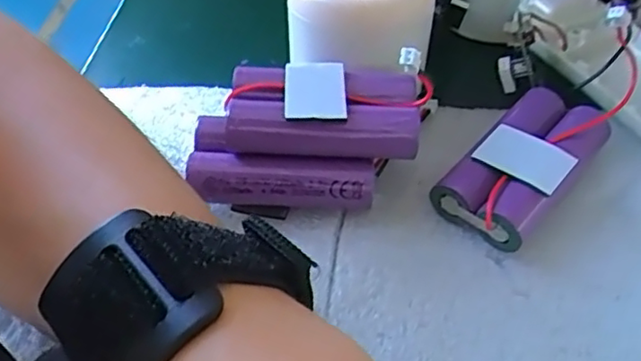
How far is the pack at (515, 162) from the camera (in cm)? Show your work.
Edges: (596, 107), (483, 238)
True size ~ 6.3 cm
Size in pixels = sqrt((596 - 483)**2 + (238 - 107)**2) = 173 px
Focal length ~ 640 px
Distance from the camera = focal length * true size / size in pixels = 640 * 6.3 / 173 = 23.3 cm
